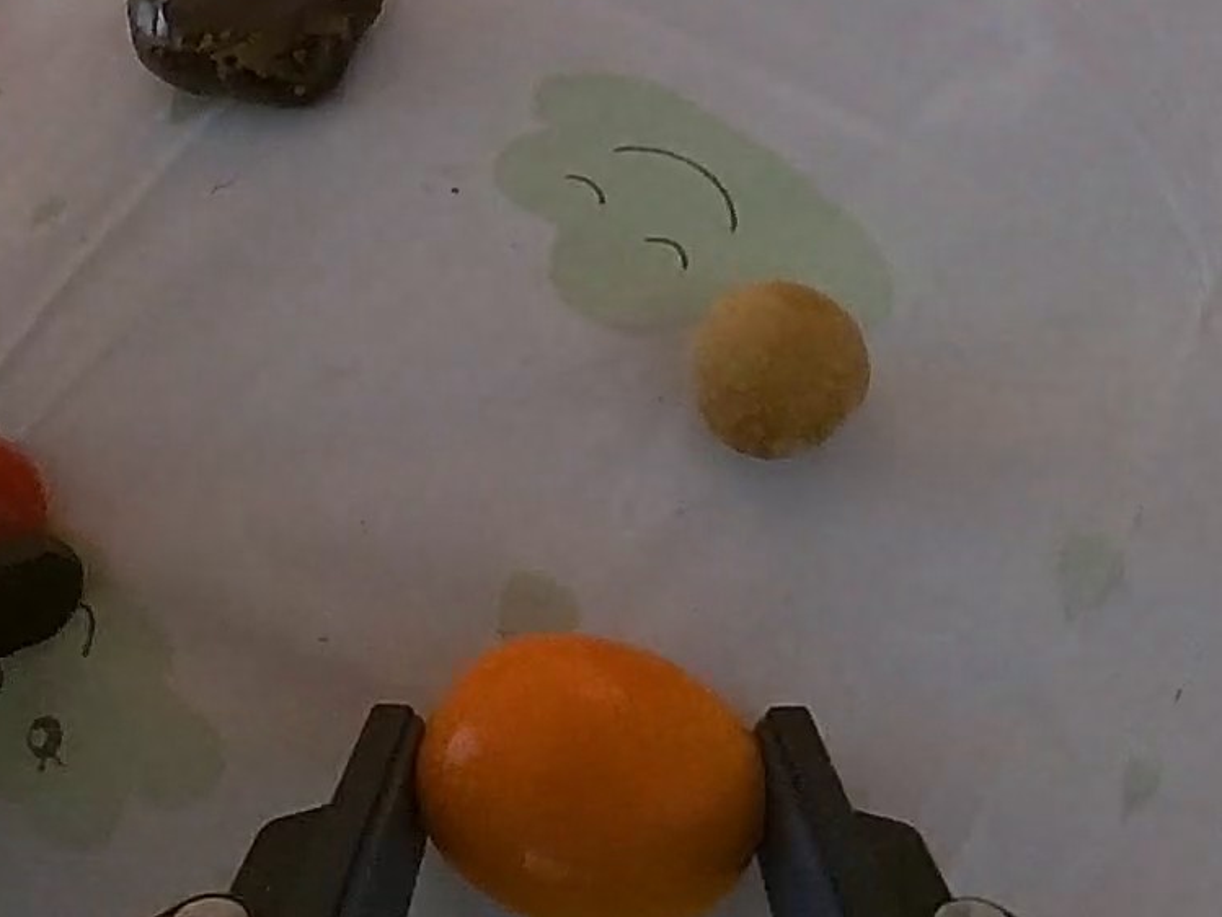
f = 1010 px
[request] How far away from the viewer does the small tan round fruit near (775, 361) sit? Measure in metres.
[reply] 0.125 m
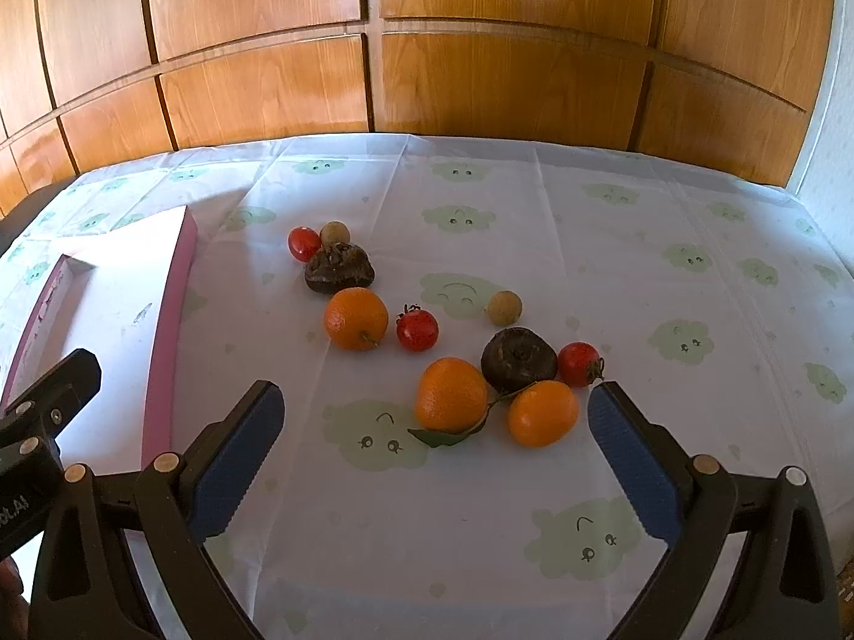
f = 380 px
[request] How far away from the viewer does the pale round fruit near (505, 308) sit? Measure in metres.
[reply] 0.245 m
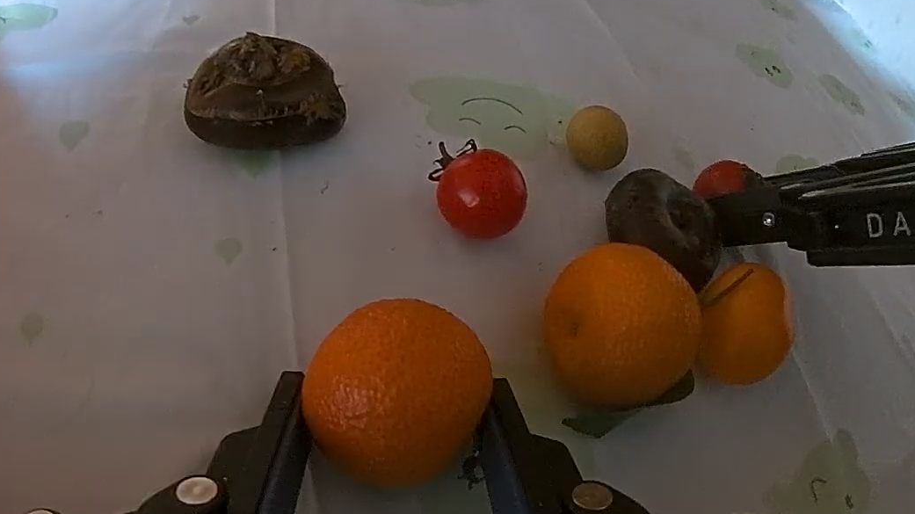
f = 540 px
[request] How far away from the viewer does the red tomato near (481, 196) sit? Measure in metres.
[reply] 0.147 m
